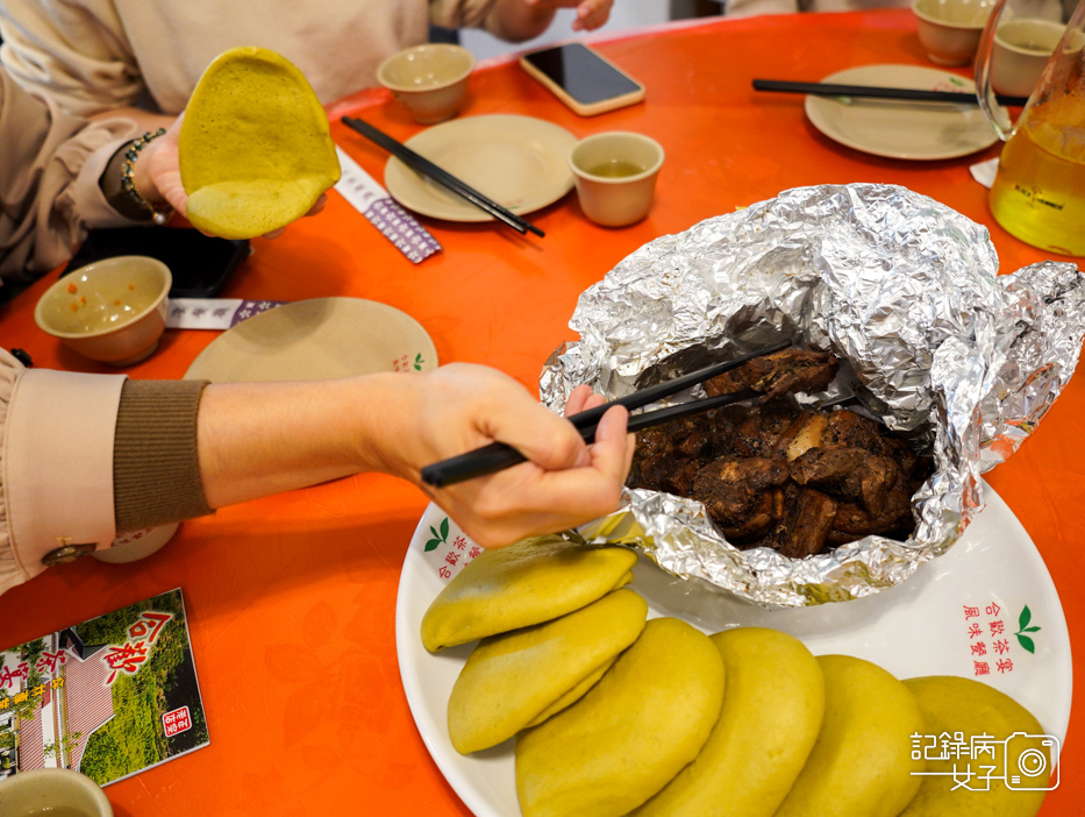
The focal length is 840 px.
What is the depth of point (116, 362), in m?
0.625
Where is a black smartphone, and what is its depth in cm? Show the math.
Position in the image: (172, 250)
Opposite edges: (84, 243), (237, 264)
Size in pixels = sqrt((237 - 84)**2 + (264 - 243)**2) = 154 px
Actual size ~ 12.7 cm
Depth = focal length * actual size / size in pixels = 840 * 12.7 / 154 = 69.3 cm
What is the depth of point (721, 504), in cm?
45.8
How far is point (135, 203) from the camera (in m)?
0.681
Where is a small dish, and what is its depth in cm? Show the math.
Position in the image: (318, 345)
Opposite edges: (190, 366), (427, 335)
Size in pixels = sqrt((427 - 190)**2 + (366 - 335)**2) = 239 px
Actual size ~ 17.4 cm
Depth = focal length * actual size / size in pixels = 840 * 17.4 / 239 = 61.2 cm
